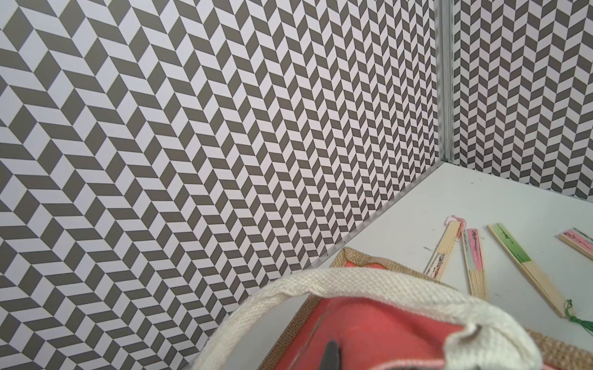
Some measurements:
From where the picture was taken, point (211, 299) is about 55.2 centimetres away.
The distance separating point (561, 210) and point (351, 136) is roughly 46.6 centimetres.
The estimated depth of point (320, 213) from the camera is 64.9 centimetres.
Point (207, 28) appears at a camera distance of 42.4 centimetres.
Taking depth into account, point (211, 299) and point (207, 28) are 43.5 centimetres apart.
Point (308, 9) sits 49.9 centimetres from the camera.
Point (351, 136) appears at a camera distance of 63.8 centimetres.
